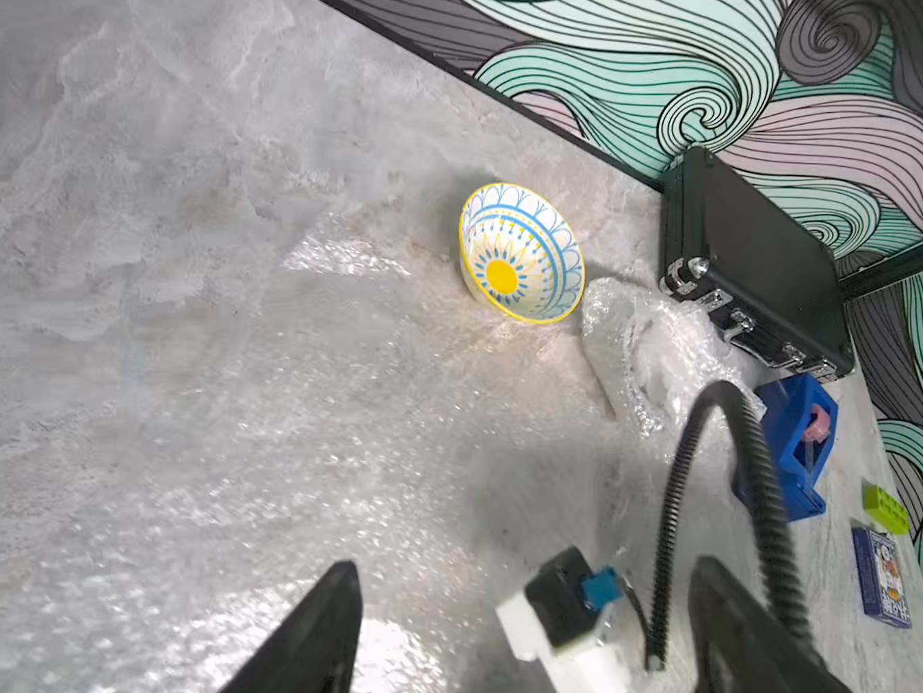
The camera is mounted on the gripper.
Question: Is the left half of the image free of the blue plastic block located at <791, 394>?
(a) yes
(b) no
Answer: (a) yes

Question: Sharing only one half of the picture, left or right, which half would mostly show the blue plastic block located at <791, 394>?
(a) left
(b) right
Answer: (b) right

